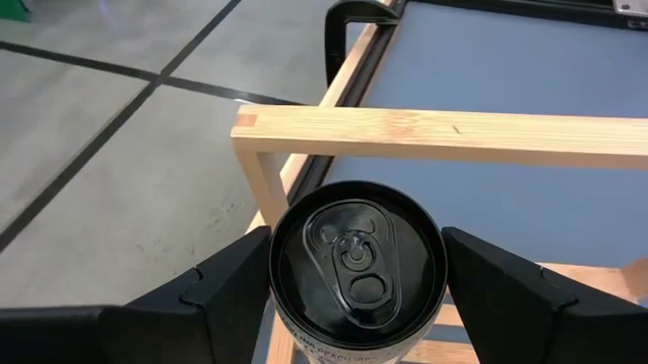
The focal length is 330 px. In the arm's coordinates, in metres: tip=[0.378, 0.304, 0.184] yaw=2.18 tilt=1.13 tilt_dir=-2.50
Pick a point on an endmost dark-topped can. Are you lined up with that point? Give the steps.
Endmost dark-topped can: at (358, 261)
Where the gripper would land, going straight down: (357, 242)
Error right in the picture ≈ -0.001 m
Error up in the picture ≈ -0.013 m
Picture right, in the arm's axes = (cos(yaw), sin(yaw)) = (cos(2.18), sin(2.18)) = (-0.572, 0.820)
Picture up, in the arm's axes = (-sin(yaw), cos(yaw)) = (-0.820, -0.572)
Move = error right · picture right + error up · picture up = -0.001 · (-0.572, 0.820) + (-0.013) · (-0.820, -0.572) = (0.011, 0.007) m
New position = tip + move = (0.378, 0.304) + (0.011, 0.007) = (0.389, 0.311) m
Length of the move = √(0.011² + 0.007²) = 0.013 m
Lined up (within 0.02 m)? 0.013 < 0.02, so yes
